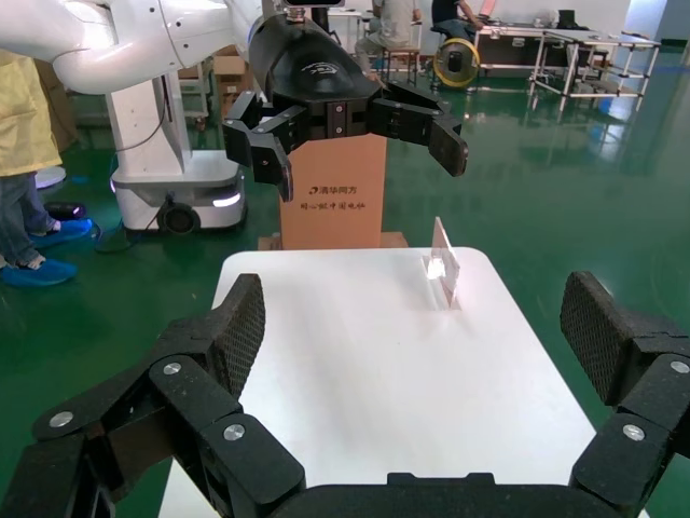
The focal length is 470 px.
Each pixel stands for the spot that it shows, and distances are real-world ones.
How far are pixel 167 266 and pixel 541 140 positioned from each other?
9.701 feet

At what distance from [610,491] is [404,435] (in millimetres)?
583

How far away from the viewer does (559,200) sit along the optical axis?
2.797m

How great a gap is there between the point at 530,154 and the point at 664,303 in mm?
1782

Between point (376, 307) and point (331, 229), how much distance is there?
1032mm

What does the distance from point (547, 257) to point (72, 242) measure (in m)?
2.372

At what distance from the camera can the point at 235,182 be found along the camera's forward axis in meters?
2.475

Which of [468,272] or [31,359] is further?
[31,359]

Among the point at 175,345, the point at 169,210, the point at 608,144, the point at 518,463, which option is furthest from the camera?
the point at 608,144

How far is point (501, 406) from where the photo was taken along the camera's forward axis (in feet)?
2.093

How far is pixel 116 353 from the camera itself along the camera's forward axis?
69.01 inches

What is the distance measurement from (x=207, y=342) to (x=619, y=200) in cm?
318.5

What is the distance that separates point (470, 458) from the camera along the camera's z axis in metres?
0.578

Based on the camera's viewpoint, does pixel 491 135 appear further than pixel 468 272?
Yes

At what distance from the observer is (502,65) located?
4.652 meters

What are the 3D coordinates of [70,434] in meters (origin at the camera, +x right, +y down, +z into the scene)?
(-0.049, 0.031, 0.087)

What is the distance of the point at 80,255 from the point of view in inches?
92.01

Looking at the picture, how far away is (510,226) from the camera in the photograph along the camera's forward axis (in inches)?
101.45

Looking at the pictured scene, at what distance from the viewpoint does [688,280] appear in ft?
6.813

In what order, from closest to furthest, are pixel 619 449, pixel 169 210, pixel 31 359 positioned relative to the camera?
pixel 619 449
pixel 31 359
pixel 169 210

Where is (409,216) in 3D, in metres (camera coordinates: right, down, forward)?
(0.377, -0.247, 2.720)

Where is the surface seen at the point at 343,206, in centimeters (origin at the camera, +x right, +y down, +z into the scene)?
(-0.2, -19.7, 179.3)

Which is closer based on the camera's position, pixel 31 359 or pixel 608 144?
pixel 31 359
